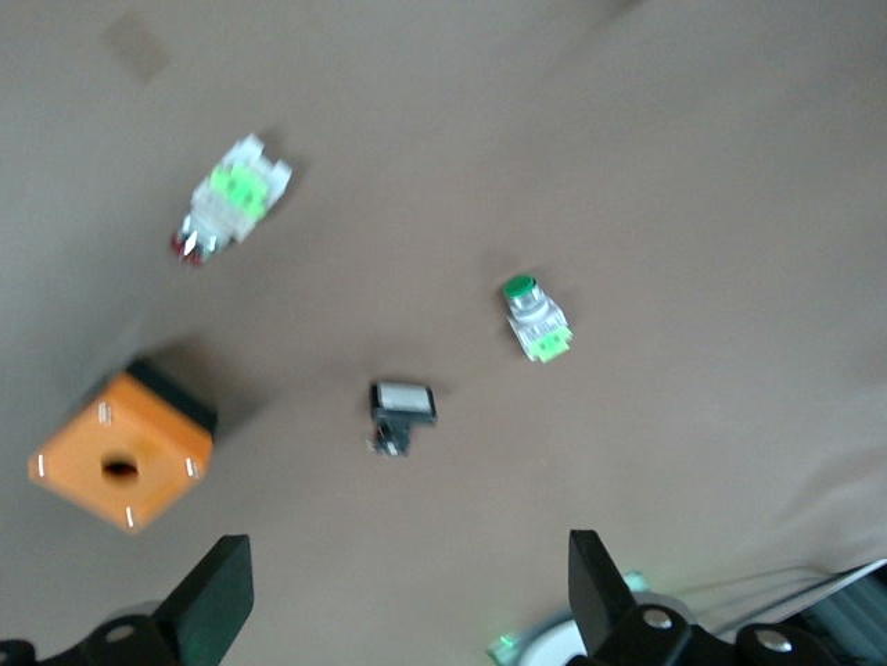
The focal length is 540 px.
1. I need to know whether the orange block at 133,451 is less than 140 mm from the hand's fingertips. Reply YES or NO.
NO
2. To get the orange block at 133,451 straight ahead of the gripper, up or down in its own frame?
down
